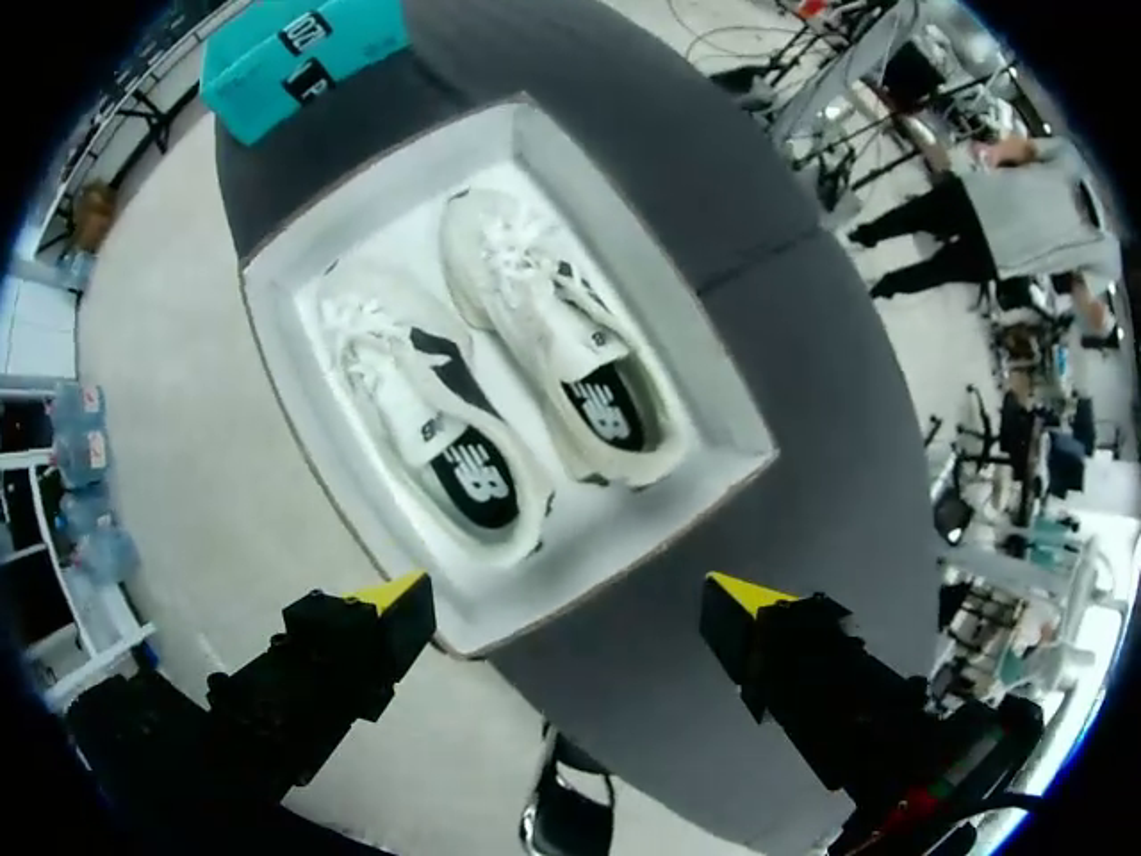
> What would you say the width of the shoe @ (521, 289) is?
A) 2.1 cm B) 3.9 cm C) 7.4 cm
C) 7.4 cm
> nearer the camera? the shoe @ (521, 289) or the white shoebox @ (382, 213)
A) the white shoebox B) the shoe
B) the shoe
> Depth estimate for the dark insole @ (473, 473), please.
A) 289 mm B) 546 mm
A) 289 mm
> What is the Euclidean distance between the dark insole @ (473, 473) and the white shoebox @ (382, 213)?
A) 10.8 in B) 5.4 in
A) 10.8 in
